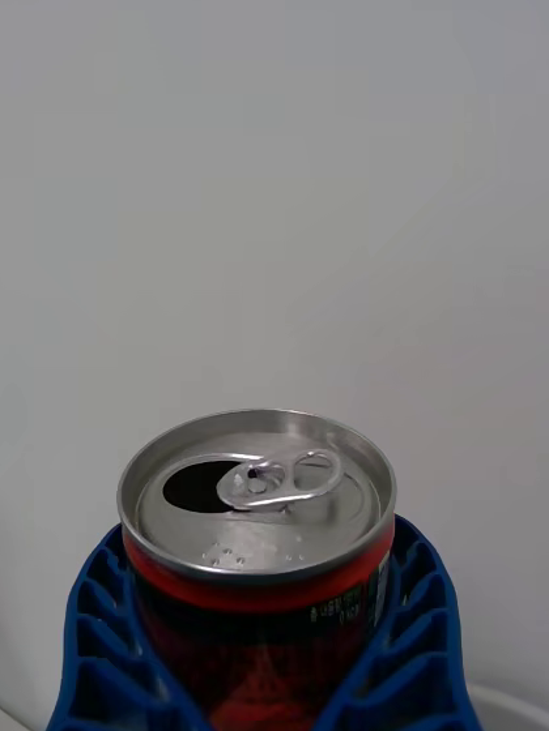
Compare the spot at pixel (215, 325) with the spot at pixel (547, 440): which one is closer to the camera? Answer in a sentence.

That's the spot at pixel (547, 440).

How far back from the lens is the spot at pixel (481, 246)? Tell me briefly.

Maybe 198 millimetres.

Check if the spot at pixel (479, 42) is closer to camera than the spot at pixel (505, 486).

yep

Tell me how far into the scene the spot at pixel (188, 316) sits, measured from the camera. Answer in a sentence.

It's 287 millimetres away.

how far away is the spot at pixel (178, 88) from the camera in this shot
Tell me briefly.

Somewhere near 257 millimetres.

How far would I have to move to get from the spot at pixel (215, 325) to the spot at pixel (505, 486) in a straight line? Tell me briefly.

Around 158 millimetres, point to point.

